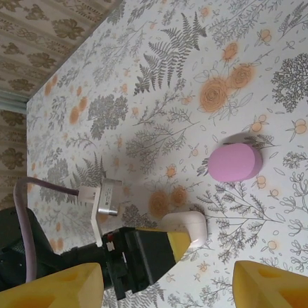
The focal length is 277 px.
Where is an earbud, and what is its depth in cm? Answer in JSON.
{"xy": [234, 161], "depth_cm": 30.0}
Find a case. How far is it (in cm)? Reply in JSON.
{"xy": [190, 225], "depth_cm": 34.1}
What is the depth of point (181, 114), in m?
0.39
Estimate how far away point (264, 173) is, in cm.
30.1
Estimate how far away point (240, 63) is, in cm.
33.2
